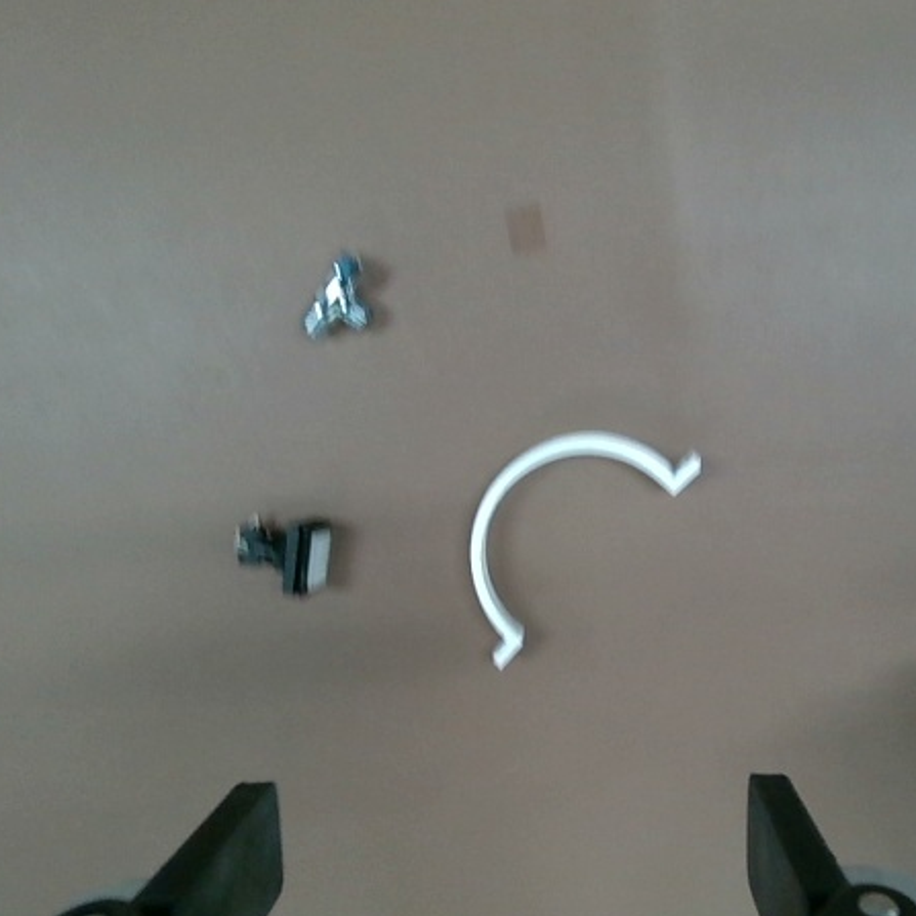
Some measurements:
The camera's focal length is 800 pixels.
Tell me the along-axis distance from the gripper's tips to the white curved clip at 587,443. Roughly 383 mm.
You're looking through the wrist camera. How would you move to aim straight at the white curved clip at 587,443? Right 23 mm; up 63 mm.
